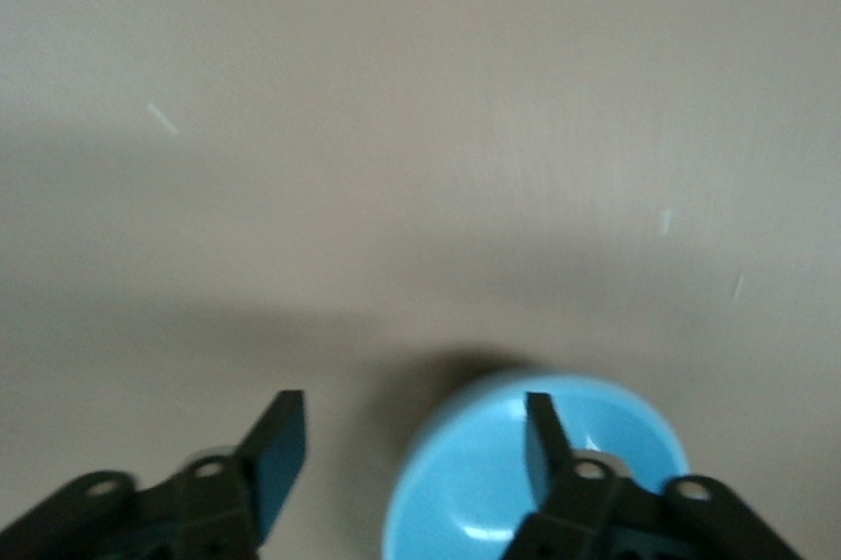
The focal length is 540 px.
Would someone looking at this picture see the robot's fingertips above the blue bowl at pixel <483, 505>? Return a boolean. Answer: true
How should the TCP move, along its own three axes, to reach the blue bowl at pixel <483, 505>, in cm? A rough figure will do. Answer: right: 3 centimetres, down: 8 centimetres, forward: 9 centimetres
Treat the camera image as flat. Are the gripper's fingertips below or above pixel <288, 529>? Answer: above
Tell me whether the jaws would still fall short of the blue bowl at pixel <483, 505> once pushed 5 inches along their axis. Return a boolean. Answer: false
